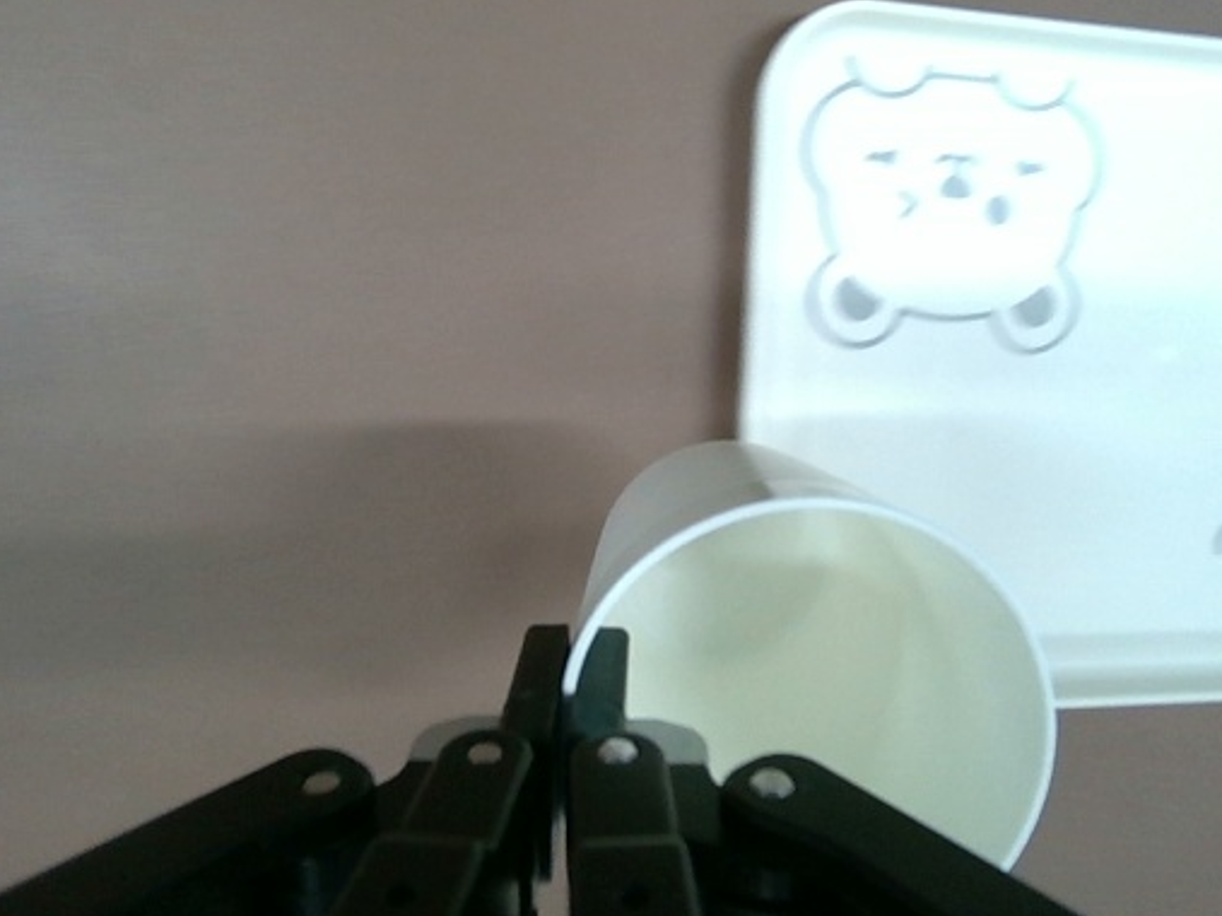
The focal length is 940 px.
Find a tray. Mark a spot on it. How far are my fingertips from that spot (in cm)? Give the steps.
Where the fingertips would meet: at (573, 715), depth ≈ 16.4 cm
Tray: at (1071, 268), depth ≈ 30.3 cm
Ahead = object depth - fingertip depth = 30.3 - 16.4 = 13.9 cm
Right of the fingertips ≈ 15.4 cm
Down from the fingertips ≈ -9.3 cm
Distance = √(ahead² + right² + down²) = √(13.9² + 15.4² + (-9.3)²) = 22.7 cm
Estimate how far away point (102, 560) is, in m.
0.263
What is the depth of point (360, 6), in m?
0.262
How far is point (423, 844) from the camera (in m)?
0.093
